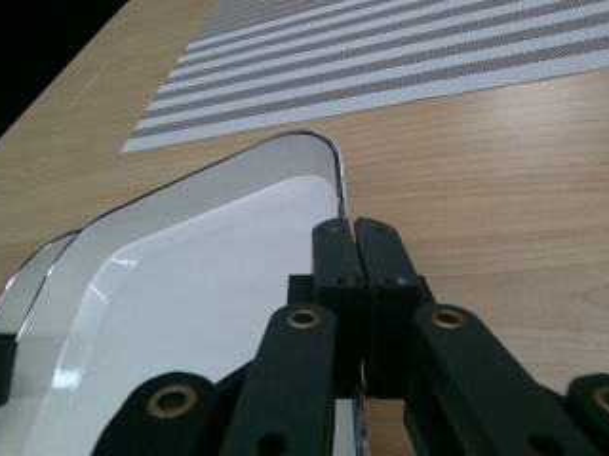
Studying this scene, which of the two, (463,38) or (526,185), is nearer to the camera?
(526,185)

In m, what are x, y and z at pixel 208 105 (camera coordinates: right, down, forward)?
(-0.069, -0.088, 0.299)

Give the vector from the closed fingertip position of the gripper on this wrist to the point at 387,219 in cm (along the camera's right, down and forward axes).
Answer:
(2.4, -1.0, 6.7)

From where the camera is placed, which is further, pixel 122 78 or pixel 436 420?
pixel 122 78

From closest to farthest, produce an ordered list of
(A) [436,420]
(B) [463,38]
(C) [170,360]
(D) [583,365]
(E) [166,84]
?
1. (A) [436,420]
2. (D) [583,365]
3. (C) [170,360]
4. (B) [463,38]
5. (E) [166,84]

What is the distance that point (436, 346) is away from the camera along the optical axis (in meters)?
0.06

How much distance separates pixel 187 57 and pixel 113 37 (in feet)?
0.60

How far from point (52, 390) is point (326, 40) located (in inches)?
10.56

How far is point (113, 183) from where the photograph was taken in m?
0.28

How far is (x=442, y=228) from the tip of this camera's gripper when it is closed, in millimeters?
70

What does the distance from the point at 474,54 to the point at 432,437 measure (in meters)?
0.22

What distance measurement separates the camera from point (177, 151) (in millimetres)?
274

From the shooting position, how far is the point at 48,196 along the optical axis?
11.69 inches

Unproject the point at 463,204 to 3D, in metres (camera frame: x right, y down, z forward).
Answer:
(0.066, -0.010, 0.170)

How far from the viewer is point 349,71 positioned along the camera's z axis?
263 millimetres

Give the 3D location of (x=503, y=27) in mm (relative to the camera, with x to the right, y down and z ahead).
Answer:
(116, -117, 235)

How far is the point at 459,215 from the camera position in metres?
0.17

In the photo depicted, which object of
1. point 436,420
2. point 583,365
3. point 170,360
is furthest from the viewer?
point 170,360

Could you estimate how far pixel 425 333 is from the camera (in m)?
0.07

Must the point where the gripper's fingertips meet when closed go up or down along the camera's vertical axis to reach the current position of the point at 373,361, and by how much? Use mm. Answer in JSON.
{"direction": "down", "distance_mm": 18}

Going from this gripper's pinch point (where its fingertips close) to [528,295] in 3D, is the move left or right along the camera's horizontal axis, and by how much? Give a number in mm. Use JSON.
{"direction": "right", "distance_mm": 64}

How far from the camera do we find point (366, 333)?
7.7 centimetres

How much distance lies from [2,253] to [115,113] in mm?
141

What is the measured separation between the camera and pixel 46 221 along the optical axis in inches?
10.90

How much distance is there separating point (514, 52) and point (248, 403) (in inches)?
9.33

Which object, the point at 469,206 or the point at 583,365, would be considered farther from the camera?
the point at 469,206
